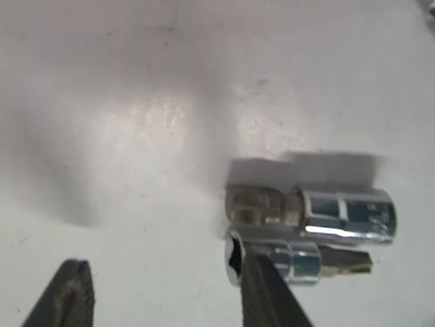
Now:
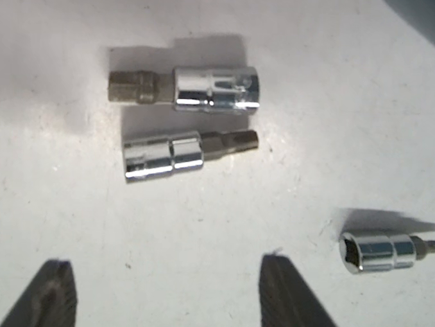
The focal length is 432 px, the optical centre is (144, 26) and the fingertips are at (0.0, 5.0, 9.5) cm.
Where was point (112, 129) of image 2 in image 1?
[218, 234]
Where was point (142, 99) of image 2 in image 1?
[267, 222]
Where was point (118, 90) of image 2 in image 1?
[242, 212]
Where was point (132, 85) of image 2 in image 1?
[258, 208]
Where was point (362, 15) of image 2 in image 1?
out of view
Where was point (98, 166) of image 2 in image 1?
[196, 267]
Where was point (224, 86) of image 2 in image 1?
[359, 218]
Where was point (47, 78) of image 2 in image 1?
[159, 184]
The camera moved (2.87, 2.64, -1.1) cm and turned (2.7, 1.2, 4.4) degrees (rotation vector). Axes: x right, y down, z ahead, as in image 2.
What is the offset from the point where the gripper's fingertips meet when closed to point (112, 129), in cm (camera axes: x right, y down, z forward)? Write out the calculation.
Same point in image 1: (218, 234)
Lens distortion: small
Without the rotation = (218, 234) rotated by (-2.7, -1.2, -4.4) degrees = (227, 253)
Shift in y = 253 − 129 = 124 px
Pixels from centre = 253 − 26 = 227 px
Depth = (focal length × move down − pixels from centre × move ahead) ÷ shift = (432 × 2.64 − 227 × (-1.1)) ÷ 124 = (1140.48 − (-249.7)) ÷ 124 = 1390.18 ÷ 124 = 11.2 cm
Right of the camera ≈ -0.8 cm
Down from the camera ≈ 2.5 cm
Offset = (right, down, depth) − fingertips = (-0.8, 2.5, 11.2) − (0.0, 5.0, 9.5) = (-0.8, -2.5, 1.7) cm
Between the fingers? no
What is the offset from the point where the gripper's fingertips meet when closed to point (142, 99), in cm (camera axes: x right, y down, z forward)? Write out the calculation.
Same point in image 1: (267, 222)
Lens distortion: small
Without the rotation = (267, 222) rotated by (-2.7, -1.2, -4.4) degrees = (276, 236)
Shift in y = 236 − 99 = 137 px
Pixels from centre = 236 − 26 = 210 px
Depth = (focal length × move down − pixels from centre × move ahead) ÷ shift = (432 × 2.64 − 210 × (-1.1)) ÷ 137 = (1140.48 − (-231)) ÷ 137 = 1371.48 ÷ 137 = 10.0 cm
Right of the camera = (x − centre x) × depth ÷ focal length = (142 − 144) × 10.0 ÷ 432 = 0.0 cm
Down from the camera = (y − centre y) × depth ÷ focal length = (99 − 26) × 10.0 ÷ 432 = 1.7 cm
Offset = (right, down, depth) − fingertips = (0.0, 1.7, 10.0) − (0.0, 5.0, 9.5) = (0.0, -3.3, 0.5) cm
Between the fingers? no
